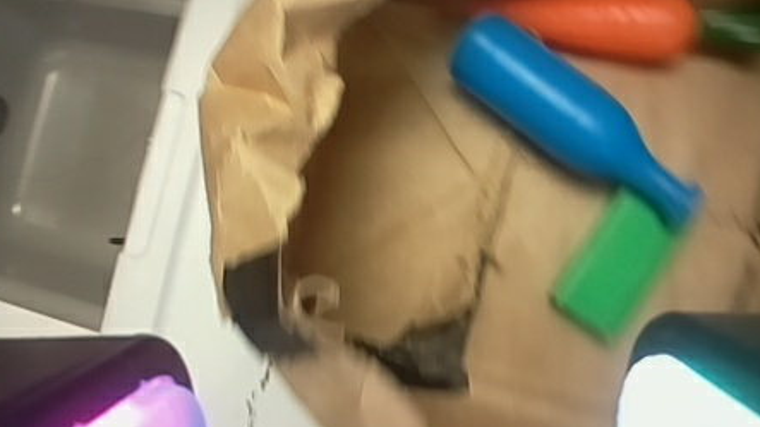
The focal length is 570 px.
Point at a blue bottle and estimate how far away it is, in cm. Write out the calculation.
Position in the image: (505, 67)
Edge pixels: (461, 35), (693, 211)
Span in pixels = sqrt((693 - 461)**2 + (211 - 35)**2) = 291 px
Physical span ~ 11.3 cm
Distance = focal length * physical span / span in pixels = 570 * 11.3 / 291 = 22.1 cm
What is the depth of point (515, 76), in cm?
22.6
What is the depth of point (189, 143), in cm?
27.3
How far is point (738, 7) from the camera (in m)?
0.23
